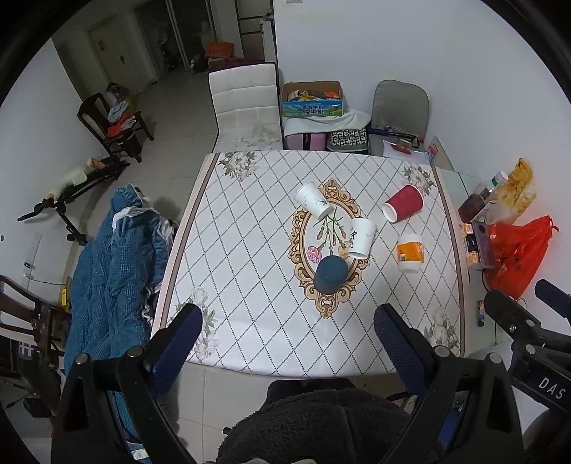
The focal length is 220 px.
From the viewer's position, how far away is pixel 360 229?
50.5 centimetres

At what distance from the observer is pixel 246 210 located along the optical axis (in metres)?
0.615

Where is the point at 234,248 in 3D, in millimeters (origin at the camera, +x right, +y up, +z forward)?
(-138, -17, 566)

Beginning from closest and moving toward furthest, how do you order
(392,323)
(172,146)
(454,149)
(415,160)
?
1. (392,323)
2. (454,149)
3. (415,160)
4. (172,146)

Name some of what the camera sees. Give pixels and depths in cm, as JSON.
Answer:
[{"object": "red cup", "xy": [403, 203], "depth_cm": 52.9}, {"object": "dark teal cup", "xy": [331, 274], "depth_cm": 42.6}, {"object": "table", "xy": [250, 339], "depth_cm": 46.8}, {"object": "orange-banded cup", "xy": [409, 253], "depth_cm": 47.3}]

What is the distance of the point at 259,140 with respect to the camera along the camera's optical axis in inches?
45.55

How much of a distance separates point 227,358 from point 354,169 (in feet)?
2.176

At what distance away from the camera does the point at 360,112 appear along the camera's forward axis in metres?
1.097

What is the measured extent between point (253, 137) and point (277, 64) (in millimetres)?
481

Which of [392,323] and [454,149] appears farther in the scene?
[454,149]

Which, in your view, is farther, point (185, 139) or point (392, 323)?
point (185, 139)

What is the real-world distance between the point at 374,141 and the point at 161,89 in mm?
3766

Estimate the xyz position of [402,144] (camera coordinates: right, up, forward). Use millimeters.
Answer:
(684, 574, 1076)

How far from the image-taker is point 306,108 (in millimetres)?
1009

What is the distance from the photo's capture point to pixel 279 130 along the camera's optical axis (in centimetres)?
118.4

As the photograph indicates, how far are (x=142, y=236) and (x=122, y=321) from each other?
1.423ft

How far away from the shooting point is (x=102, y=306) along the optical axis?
2.698 ft

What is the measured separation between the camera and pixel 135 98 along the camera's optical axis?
270.5 centimetres
